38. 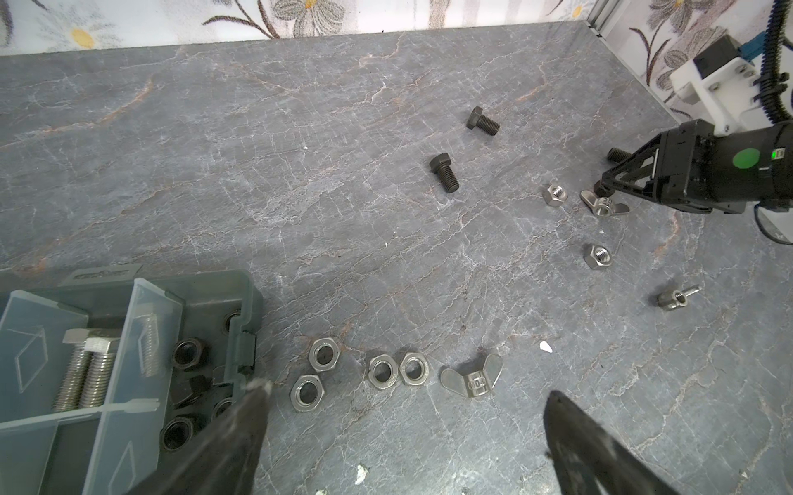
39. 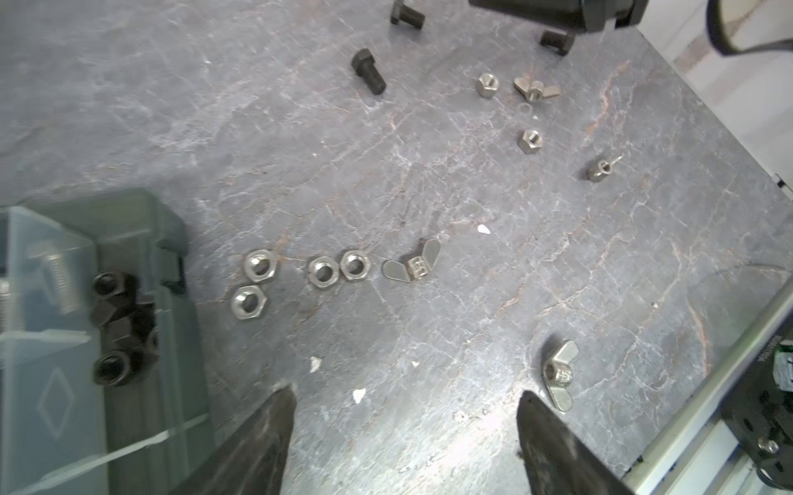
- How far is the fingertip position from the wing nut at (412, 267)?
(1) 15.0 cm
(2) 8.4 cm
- 1
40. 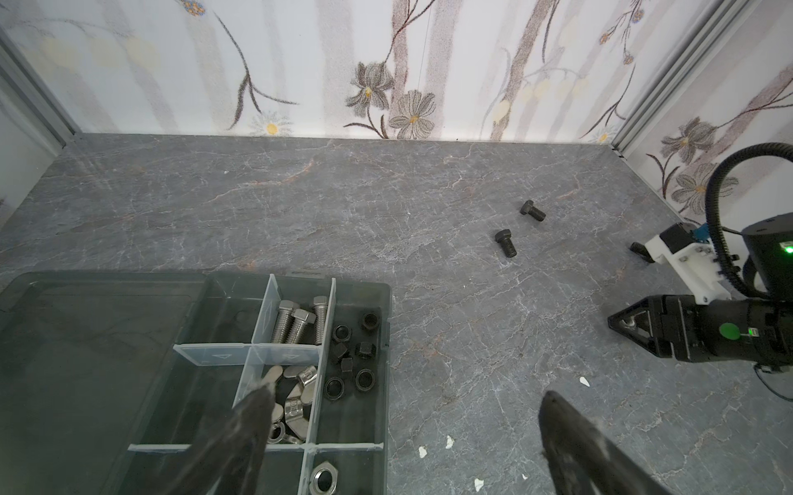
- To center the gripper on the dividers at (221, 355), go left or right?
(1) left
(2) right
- 1
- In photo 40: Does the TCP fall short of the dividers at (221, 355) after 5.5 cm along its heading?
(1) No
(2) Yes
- 2
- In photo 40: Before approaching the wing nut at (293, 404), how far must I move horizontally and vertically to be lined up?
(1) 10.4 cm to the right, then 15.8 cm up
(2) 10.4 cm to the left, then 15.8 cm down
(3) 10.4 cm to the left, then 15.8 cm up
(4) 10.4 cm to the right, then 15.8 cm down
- 2
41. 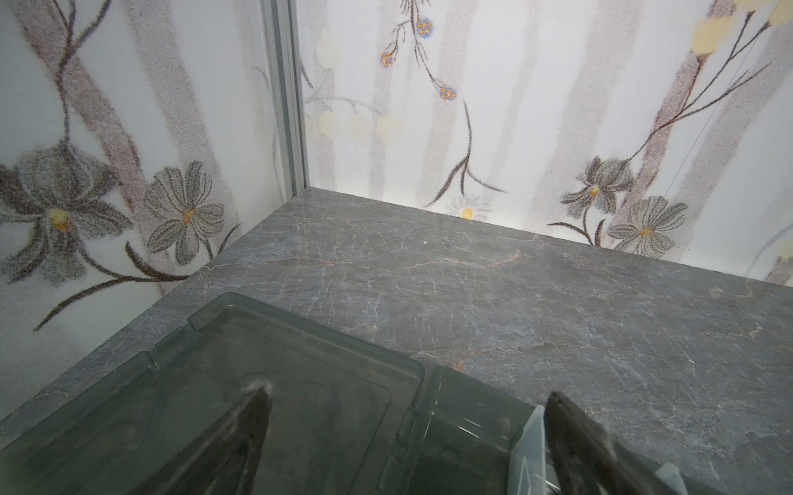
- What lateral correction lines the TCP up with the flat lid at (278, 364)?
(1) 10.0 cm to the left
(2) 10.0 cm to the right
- 1
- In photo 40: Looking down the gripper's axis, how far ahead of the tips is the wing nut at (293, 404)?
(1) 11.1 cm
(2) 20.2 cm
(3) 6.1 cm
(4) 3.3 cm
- 1
